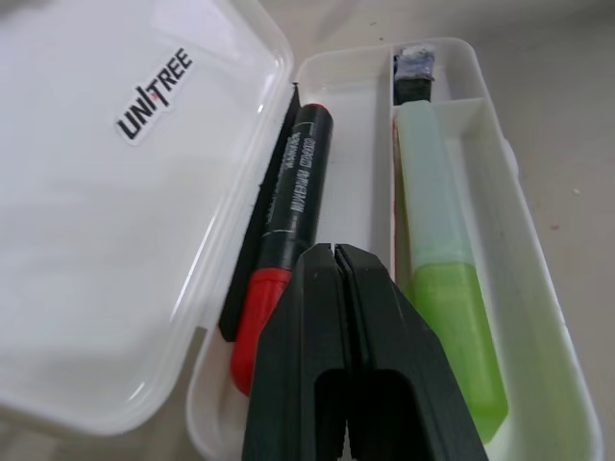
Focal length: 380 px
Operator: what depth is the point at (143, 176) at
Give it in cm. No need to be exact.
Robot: Around 12 centimetres.
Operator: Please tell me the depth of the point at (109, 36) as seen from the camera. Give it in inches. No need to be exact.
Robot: It's about 5 inches away.
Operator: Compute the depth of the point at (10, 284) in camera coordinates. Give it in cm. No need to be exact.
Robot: Approximately 8 centimetres.
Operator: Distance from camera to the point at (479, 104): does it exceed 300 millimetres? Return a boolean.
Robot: false
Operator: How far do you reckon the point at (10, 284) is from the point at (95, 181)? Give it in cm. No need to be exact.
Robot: Around 3 centimetres.
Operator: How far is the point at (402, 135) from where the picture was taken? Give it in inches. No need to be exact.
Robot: About 5 inches.
